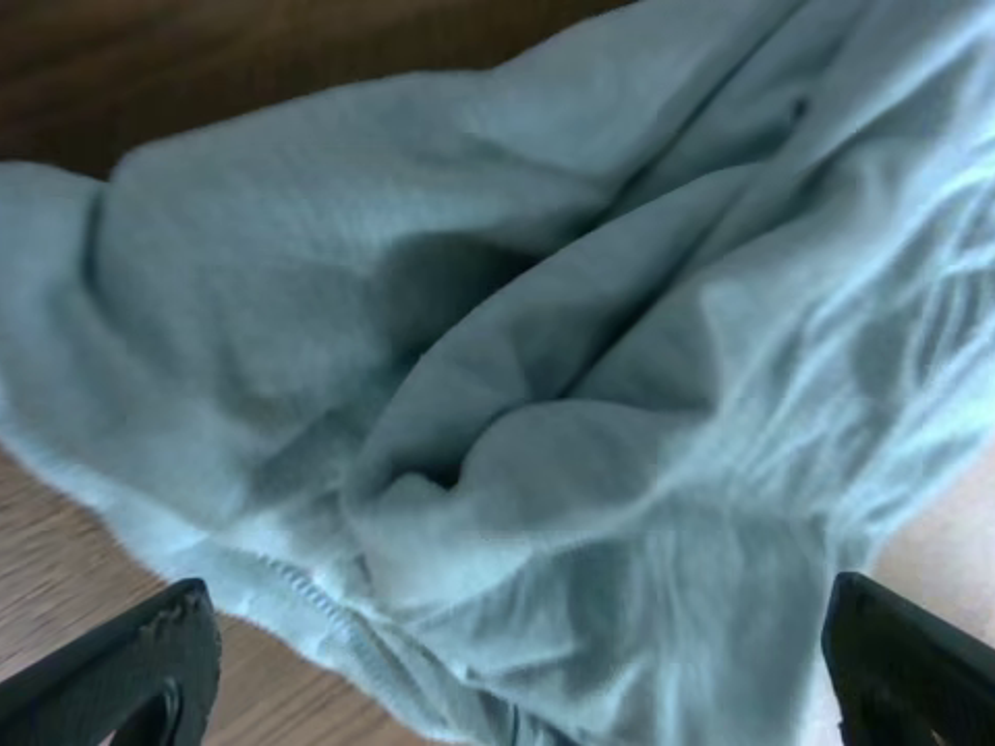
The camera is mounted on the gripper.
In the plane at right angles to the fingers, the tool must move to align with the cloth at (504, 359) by 0.3 centimeters left and 2.6 centimeters up.
